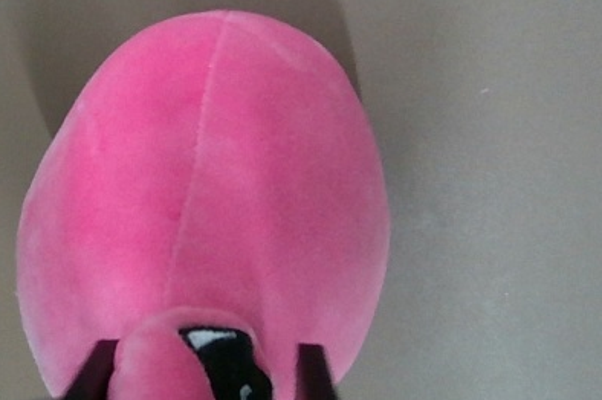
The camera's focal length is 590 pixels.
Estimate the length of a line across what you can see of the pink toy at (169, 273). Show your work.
Real size: about 12.8 cm
Endpoints: (19, 273), (384, 273)
Size in the image = 384 - 19 = 365 px
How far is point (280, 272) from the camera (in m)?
0.172
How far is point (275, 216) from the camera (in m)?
0.174
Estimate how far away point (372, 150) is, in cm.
22.0
